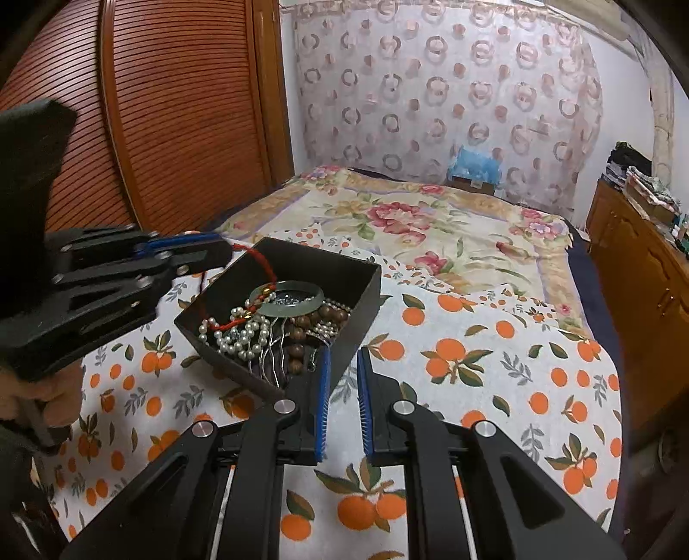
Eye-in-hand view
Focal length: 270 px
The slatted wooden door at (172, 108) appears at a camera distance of 628 millimetres.
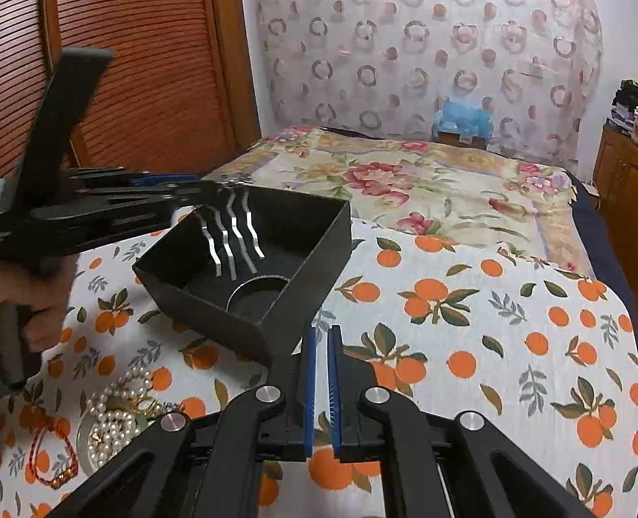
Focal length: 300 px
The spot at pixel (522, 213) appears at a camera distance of 792 millimetres.
